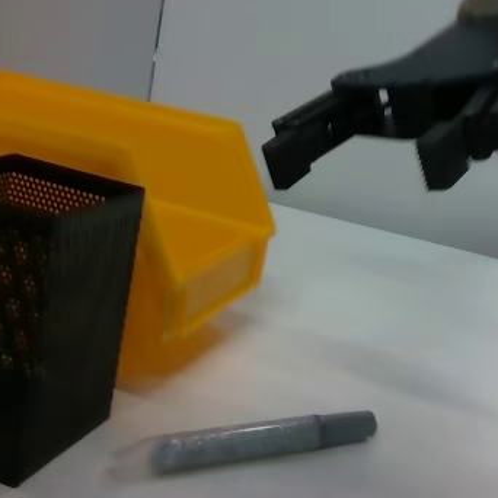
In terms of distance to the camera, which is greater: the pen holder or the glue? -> The glue.
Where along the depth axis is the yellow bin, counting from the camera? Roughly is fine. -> 17 inches.
